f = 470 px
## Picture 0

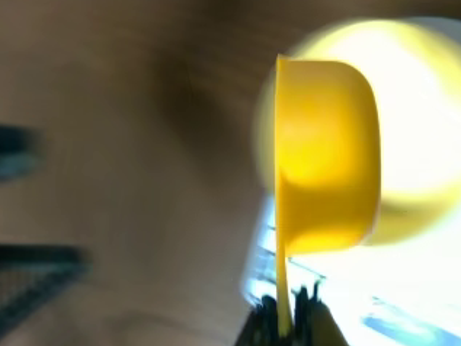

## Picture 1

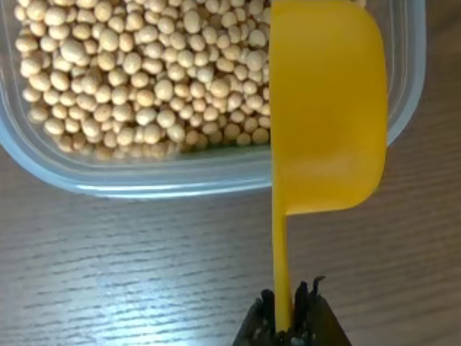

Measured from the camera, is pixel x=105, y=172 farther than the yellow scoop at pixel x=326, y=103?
yes
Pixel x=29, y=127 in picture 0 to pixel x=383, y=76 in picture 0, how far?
37.2 centimetres
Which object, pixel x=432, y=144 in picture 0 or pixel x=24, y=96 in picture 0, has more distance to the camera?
pixel x=24, y=96 in picture 0
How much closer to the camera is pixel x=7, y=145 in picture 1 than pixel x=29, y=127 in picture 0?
32.0 centimetres
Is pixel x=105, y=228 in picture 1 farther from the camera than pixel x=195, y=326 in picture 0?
no
